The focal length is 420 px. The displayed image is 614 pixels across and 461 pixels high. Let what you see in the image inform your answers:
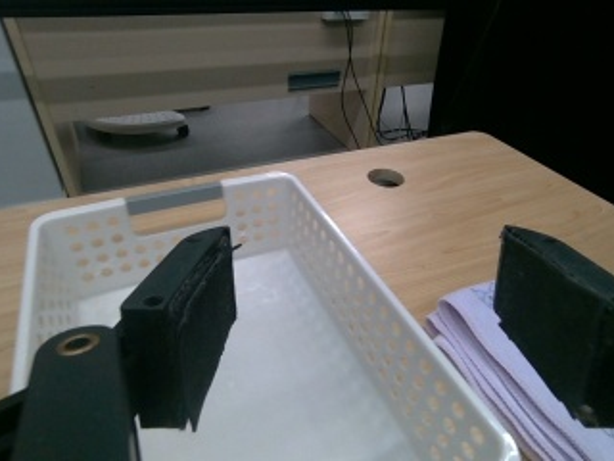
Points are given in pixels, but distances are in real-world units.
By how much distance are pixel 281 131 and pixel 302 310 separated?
1736mm

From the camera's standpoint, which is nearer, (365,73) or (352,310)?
(352,310)

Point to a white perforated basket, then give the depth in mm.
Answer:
(338, 250), 316 mm

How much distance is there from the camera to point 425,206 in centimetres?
50.0

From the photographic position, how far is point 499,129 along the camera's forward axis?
130.4 centimetres

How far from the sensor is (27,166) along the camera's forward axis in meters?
1.275

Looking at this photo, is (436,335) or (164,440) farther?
(436,335)

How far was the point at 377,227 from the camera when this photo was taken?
46.3cm

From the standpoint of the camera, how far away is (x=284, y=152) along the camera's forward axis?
6.028 feet

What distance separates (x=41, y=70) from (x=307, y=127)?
115.2cm

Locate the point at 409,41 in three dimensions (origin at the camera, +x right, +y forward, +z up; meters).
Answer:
(0.398, 1.589, 0.731)

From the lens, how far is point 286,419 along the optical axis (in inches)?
10.99

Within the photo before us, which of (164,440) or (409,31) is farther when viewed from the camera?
(409,31)

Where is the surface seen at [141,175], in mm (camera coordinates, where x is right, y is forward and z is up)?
(-639, 1631, 212)

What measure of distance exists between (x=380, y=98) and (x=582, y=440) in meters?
1.607

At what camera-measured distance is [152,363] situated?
0.070m

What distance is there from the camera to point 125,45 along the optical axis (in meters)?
1.234

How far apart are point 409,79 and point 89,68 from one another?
1.169m
